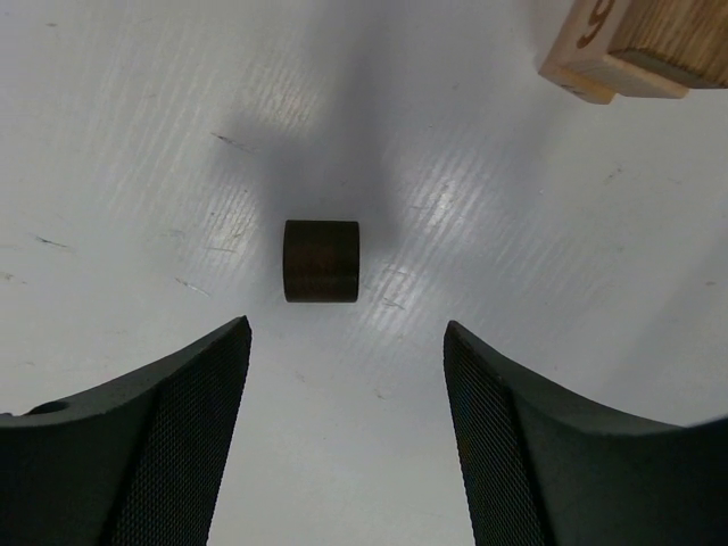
the lone dark brown block breadth - 3 centimetres.
viewer distance to the tan blocks - 12 centimetres.
sensor-to-lone dark brown block distance - 17 centimetres.
